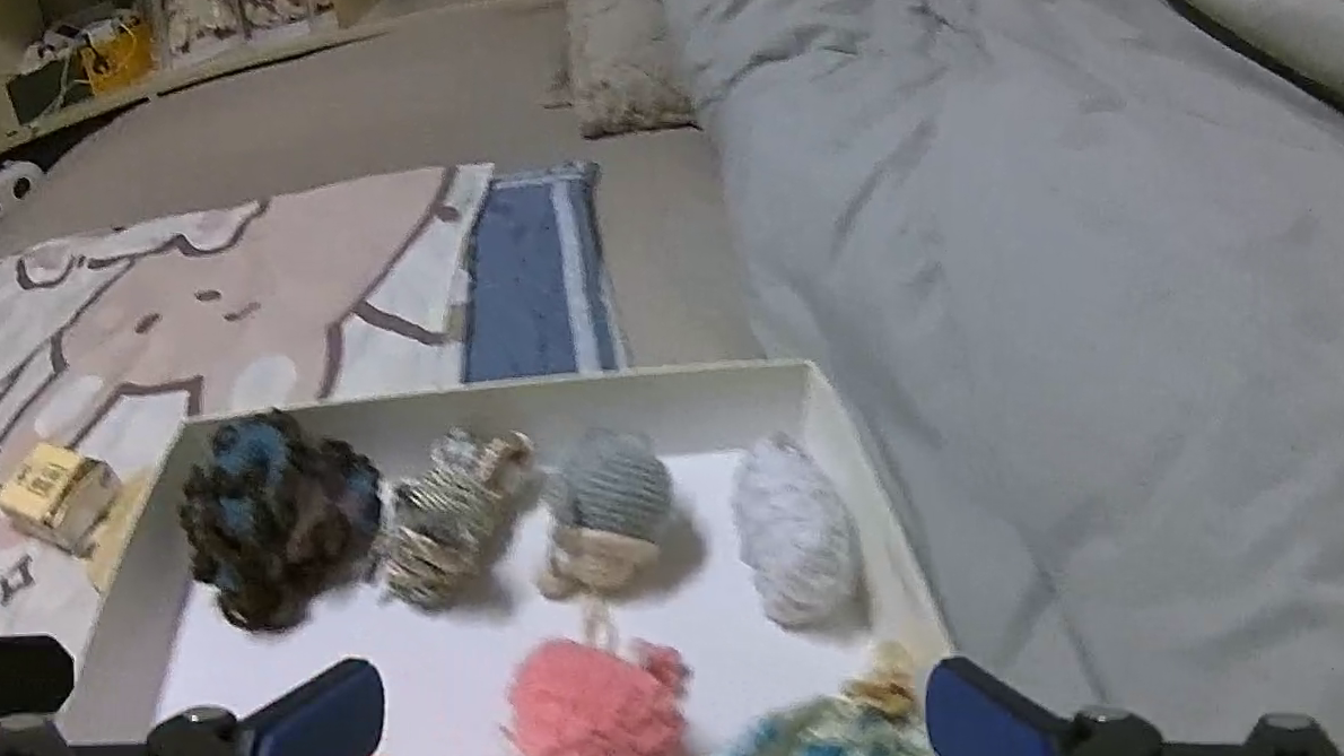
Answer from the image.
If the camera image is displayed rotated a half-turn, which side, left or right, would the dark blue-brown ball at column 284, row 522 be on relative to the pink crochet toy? Right
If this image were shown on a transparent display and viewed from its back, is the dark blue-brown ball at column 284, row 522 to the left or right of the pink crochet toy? Right
